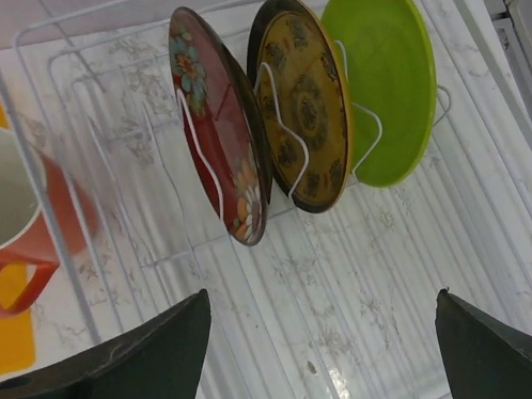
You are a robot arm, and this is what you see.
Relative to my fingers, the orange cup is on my left.
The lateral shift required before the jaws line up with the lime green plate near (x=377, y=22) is 0.039 meters to the right.
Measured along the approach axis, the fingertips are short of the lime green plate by 0.223 meters.
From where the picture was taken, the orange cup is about 0.245 meters away.
